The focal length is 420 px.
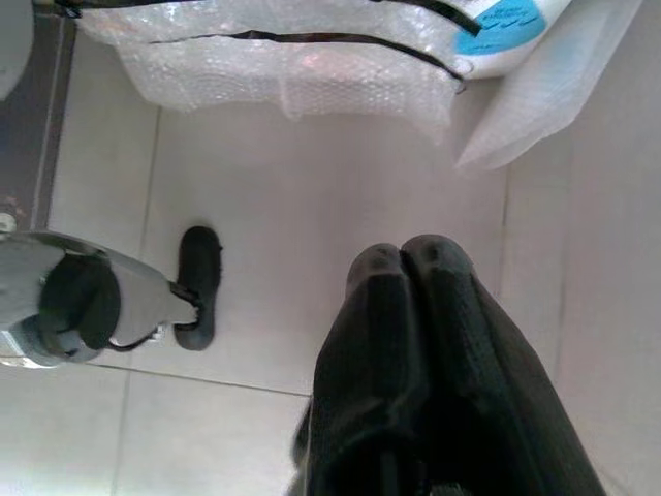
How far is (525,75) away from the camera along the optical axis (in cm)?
44.0

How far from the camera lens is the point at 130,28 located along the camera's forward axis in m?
0.43

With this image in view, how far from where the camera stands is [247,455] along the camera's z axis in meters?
0.65

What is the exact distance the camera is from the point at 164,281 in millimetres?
487

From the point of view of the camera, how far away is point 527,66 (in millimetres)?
438

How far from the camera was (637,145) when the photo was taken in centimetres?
44.8

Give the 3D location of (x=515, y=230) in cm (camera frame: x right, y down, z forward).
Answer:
(27.9, -2.0, 62.6)

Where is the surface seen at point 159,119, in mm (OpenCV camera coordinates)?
(-275, -201, 669)

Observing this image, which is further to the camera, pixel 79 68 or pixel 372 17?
pixel 79 68

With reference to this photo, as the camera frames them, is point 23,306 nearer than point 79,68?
Yes

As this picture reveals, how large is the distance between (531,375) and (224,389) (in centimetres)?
65.5

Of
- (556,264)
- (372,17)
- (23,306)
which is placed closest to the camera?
(23,306)

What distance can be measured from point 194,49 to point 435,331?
1.584 ft

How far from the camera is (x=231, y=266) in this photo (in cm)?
65.7

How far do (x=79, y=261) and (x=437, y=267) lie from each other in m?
0.31

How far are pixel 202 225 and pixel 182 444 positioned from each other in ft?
1.14

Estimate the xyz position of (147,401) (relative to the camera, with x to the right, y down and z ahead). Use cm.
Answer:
(-29.3, 25.1, 66.4)

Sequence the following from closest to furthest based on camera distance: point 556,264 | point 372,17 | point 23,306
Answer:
point 23,306 < point 372,17 < point 556,264

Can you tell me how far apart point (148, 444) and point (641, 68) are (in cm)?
83.0

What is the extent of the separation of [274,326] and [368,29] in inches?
17.00

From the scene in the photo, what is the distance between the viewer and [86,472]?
668 millimetres

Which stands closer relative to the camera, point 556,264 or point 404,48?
point 404,48

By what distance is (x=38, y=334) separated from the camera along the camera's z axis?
0.28 meters
